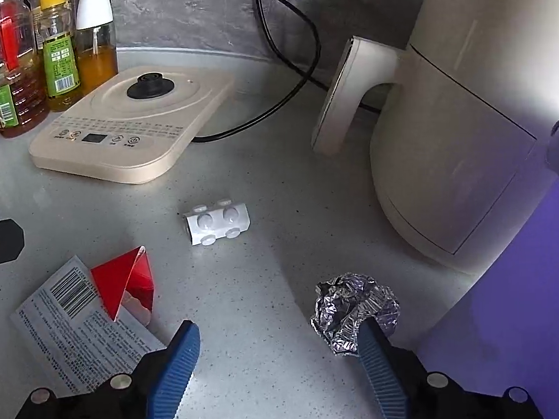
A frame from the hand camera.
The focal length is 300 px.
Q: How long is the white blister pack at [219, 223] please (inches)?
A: 1.7 in
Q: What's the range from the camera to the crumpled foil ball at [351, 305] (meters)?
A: 0.156 m
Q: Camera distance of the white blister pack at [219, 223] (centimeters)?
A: 19.5 cm
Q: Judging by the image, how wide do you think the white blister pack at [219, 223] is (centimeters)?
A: 2.3 cm
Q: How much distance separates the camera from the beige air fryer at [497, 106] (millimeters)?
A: 121 mm
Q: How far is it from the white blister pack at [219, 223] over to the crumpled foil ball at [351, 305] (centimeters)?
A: 9.9 cm
